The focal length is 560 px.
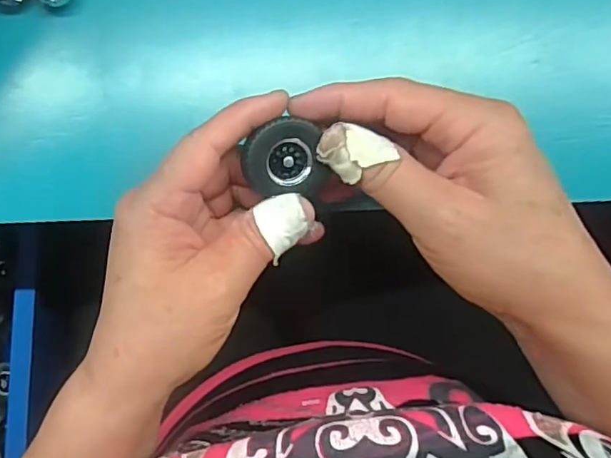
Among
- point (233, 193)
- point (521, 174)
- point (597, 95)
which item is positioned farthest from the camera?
point (597, 95)

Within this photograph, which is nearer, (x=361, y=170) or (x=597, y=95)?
(x=361, y=170)

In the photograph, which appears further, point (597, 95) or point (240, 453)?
point (597, 95)

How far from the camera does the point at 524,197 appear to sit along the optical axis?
22.8cm

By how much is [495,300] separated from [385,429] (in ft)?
0.228

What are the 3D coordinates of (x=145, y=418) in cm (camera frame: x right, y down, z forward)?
(-7.2, 8.3, 24.5)

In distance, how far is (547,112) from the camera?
32.1 centimetres

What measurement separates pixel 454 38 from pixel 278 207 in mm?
150

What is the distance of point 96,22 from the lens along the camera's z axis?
0.296 meters

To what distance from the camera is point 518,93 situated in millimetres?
321

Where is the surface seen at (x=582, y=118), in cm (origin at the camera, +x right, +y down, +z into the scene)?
(13.7, -5.9, 32.2)

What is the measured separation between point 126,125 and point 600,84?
0.815 feet

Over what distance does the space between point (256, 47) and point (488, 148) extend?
0.464ft

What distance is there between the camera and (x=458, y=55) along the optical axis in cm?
31.8

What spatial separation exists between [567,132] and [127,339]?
244 millimetres

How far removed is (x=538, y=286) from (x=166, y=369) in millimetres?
143

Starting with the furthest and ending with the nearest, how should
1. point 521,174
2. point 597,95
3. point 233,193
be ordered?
point 597,95 > point 233,193 > point 521,174

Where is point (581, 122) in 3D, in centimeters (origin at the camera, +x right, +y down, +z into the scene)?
(13.6, -5.7, 32.2)

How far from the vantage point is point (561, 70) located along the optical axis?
1.055 feet

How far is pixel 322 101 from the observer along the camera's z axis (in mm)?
246

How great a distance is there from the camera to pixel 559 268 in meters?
0.229

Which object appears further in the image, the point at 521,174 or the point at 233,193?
the point at 233,193

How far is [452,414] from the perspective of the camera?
0.854 feet
